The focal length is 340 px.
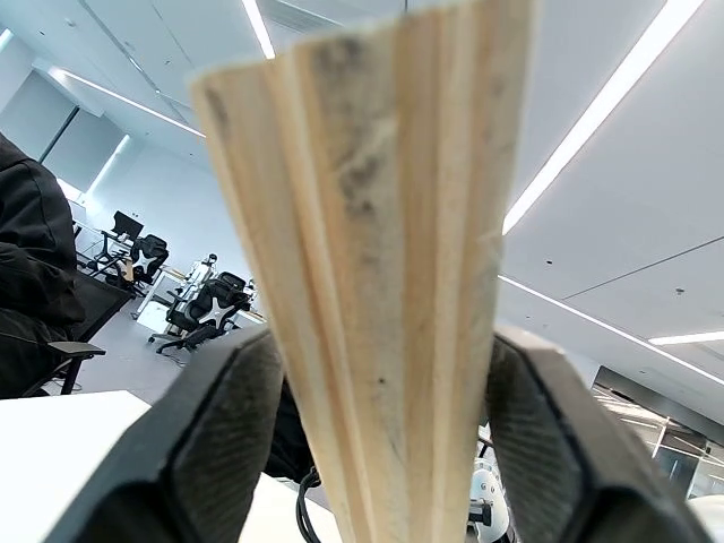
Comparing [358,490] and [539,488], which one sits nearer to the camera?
[539,488]

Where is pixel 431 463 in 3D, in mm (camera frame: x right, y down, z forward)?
(14, 39, 81)

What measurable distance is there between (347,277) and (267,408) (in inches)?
1.66

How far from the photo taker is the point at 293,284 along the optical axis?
0.066 metres

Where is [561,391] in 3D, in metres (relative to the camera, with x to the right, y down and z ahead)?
(0.034, 0.017, 0.062)

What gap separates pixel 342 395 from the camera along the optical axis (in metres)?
0.074

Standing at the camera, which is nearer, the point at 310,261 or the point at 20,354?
the point at 310,261

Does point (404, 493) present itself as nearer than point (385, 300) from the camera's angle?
No

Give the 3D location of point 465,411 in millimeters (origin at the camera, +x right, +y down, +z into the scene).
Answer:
(20, 25, 75)

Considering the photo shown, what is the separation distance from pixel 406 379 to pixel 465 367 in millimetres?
12

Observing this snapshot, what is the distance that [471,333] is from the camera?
0.217 feet

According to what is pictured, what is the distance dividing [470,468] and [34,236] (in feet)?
3.698

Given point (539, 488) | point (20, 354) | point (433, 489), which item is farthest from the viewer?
point (20, 354)

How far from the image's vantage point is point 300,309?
67 mm

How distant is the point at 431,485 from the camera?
85mm

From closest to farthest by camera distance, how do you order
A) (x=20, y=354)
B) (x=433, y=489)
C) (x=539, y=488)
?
(x=539, y=488), (x=433, y=489), (x=20, y=354)

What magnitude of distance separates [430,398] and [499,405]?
1.9 cm

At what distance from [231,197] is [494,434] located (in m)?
0.078

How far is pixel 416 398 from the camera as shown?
71 millimetres

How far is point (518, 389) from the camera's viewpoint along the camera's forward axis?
0.230 ft

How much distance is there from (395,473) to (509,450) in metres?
0.027

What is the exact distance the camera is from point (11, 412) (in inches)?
17.41

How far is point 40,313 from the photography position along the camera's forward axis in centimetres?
86.5
